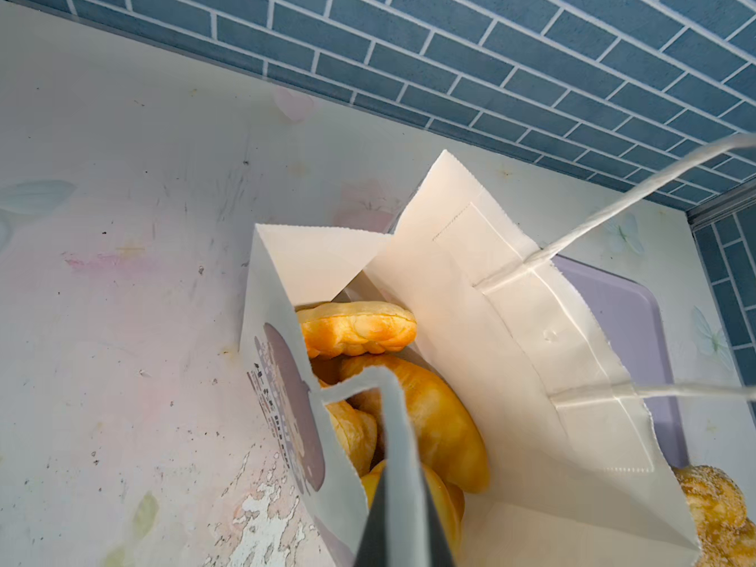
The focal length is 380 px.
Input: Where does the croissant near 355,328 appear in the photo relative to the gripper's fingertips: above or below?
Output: Above
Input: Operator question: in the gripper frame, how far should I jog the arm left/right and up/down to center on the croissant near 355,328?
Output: Left by 28 mm, then down by 65 mm
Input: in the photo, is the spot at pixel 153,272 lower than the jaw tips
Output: No
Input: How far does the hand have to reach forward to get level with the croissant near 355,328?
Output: 144 mm
